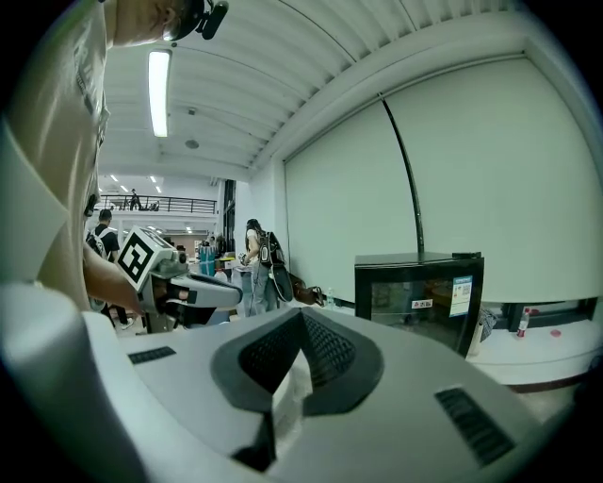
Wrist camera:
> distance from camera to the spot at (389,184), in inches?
about 42.1 in
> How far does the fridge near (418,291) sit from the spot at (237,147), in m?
about 2.994 m
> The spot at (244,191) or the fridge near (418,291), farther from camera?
the spot at (244,191)
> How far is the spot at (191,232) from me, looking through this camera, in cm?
about 573.5 cm
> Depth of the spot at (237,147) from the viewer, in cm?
about 220.2 cm
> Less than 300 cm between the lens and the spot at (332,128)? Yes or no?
yes
